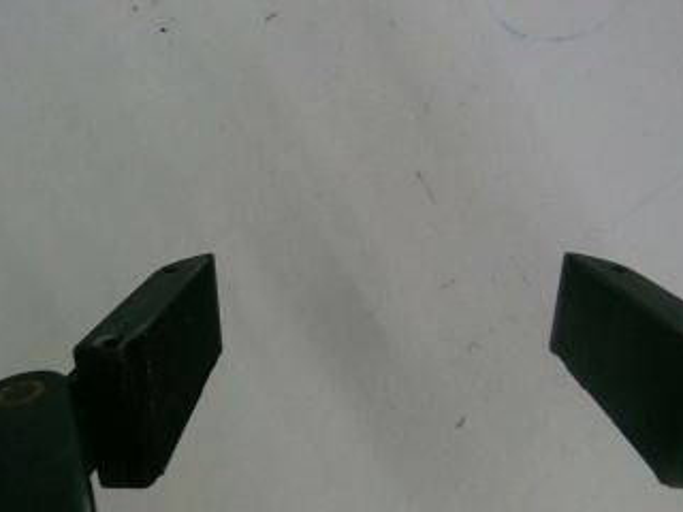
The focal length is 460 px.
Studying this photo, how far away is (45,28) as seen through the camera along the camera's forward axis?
0.172 m

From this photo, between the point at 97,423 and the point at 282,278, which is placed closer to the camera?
the point at 97,423

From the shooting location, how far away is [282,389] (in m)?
0.181

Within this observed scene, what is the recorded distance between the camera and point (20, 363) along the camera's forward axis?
0.566 ft

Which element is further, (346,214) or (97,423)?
(346,214)

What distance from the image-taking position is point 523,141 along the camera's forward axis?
7.42 inches

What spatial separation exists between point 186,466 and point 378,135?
149mm

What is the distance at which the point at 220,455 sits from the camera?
0.589 ft

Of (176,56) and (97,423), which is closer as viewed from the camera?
(97,423)

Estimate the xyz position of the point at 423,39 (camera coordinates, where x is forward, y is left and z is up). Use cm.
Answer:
(18.4, -3.3, 8.7)

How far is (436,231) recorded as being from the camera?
18.6 cm

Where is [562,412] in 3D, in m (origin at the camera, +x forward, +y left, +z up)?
(0.192, -0.092, -0.065)

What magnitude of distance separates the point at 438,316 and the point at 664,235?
104 mm

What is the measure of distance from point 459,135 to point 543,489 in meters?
0.150

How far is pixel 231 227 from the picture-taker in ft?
0.587

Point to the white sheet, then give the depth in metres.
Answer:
(340, 161), 0.182 metres

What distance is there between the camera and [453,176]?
186mm
